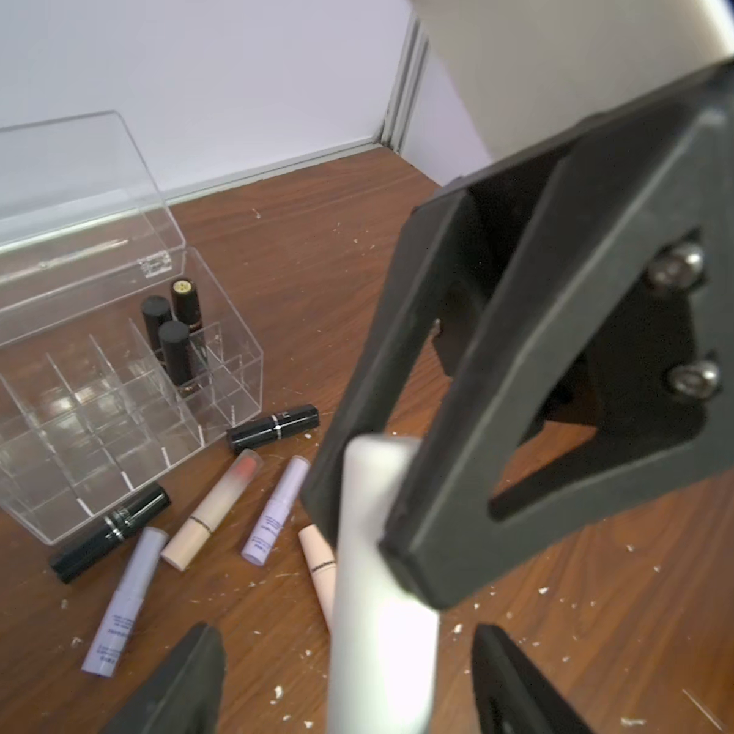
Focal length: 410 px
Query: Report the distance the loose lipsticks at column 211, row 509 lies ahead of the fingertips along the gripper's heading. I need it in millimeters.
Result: 166 millimeters
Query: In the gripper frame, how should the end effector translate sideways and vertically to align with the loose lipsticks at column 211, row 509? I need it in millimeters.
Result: Left 92 millimeters and down 110 millimeters
